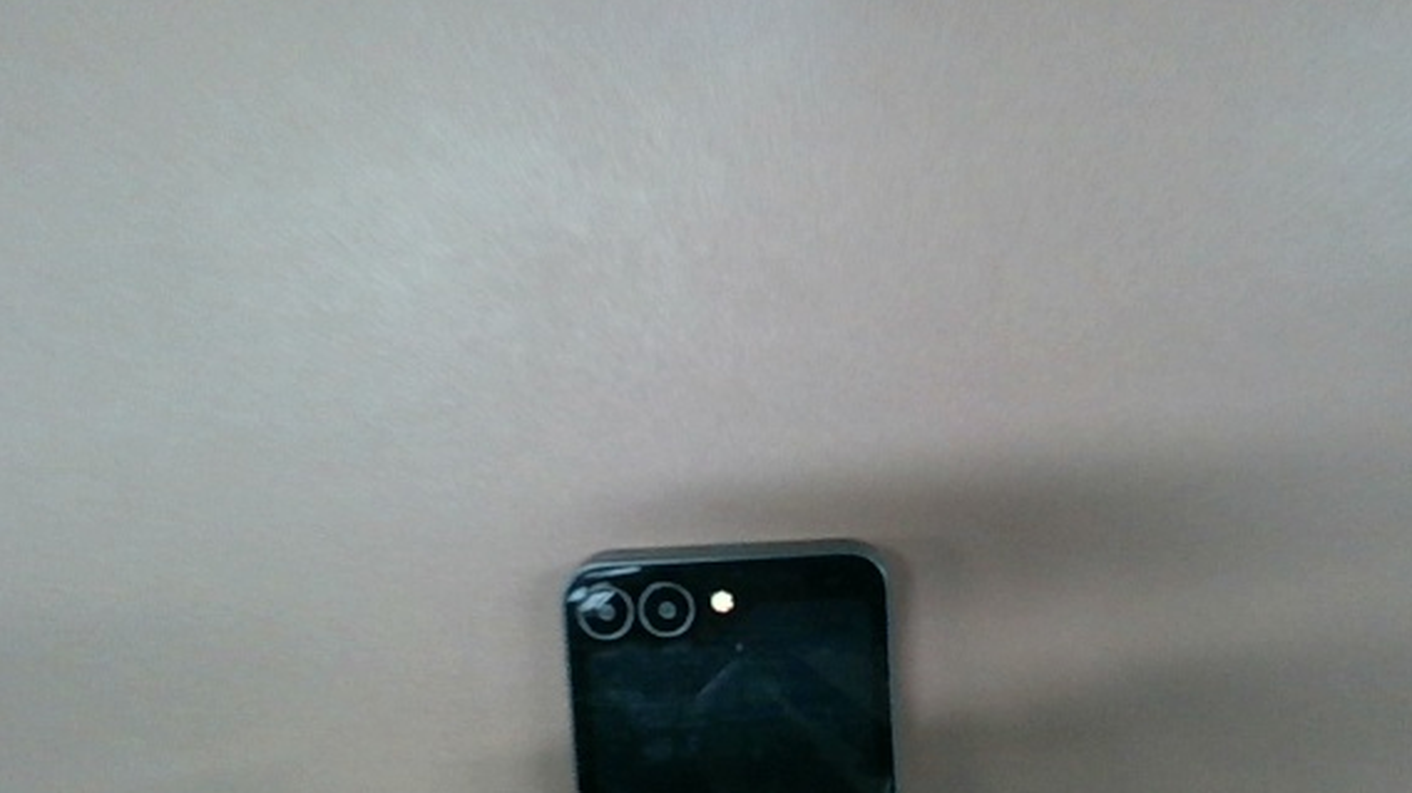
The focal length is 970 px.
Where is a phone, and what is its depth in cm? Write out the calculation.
Position in the image: (727, 662)
Edges: (575, 735), (891, 720)
Size in the image = sqrt((891 - 575)^2 + (735 - 720)^2) = 316 px
True size: about 6.9 cm
Distance from the camera = focal length * true size / size in the image = 970 * 6.9 / 316 = 21.2 cm
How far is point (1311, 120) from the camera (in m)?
0.21
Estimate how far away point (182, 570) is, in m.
0.22
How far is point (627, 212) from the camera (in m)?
0.21
